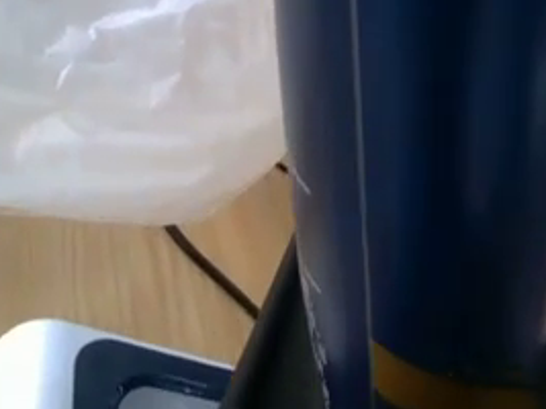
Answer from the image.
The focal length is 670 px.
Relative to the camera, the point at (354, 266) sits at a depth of 6.1 cm.
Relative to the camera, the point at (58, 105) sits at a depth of 19.3 cm.
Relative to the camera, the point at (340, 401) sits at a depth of 7.0 cm.
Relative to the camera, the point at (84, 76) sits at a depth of 19.3 cm.
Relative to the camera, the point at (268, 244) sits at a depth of 40.2 cm.
